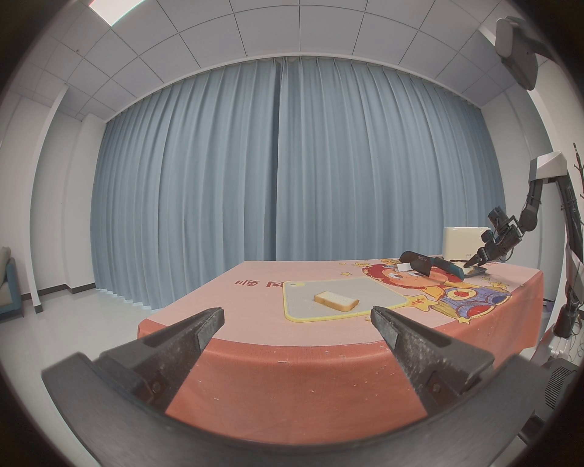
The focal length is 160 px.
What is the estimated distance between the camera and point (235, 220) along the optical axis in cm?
126.6

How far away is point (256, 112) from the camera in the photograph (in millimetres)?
1246

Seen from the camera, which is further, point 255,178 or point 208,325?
point 255,178

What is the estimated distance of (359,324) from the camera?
216 millimetres

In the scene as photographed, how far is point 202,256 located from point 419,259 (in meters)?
1.49

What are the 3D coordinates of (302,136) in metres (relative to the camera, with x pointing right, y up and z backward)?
(0.090, 0.791, -1.205)

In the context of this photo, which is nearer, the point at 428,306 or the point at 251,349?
the point at 251,349

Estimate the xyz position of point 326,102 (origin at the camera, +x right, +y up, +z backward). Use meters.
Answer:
(0.326, 1.209, -1.220)

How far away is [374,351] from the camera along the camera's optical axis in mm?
152

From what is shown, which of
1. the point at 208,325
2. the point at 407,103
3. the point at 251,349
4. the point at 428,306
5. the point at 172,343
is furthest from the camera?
the point at 407,103

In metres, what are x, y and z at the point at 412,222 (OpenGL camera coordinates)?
(1.072, 0.073, -1.188)

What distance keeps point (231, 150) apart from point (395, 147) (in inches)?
58.52

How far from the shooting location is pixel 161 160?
1286 millimetres

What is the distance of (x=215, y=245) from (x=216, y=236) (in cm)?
7.5

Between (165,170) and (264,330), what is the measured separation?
5.955 ft

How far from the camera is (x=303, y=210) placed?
1.22 meters

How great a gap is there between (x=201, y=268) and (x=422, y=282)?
1.51m

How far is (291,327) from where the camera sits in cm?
21.9

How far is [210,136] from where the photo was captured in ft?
4.13

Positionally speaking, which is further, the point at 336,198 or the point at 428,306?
the point at 336,198

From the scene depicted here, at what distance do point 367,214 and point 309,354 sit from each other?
1235mm

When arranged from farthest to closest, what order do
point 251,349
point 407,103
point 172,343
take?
point 407,103 → point 251,349 → point 172,343

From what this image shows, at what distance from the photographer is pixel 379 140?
1.19 m
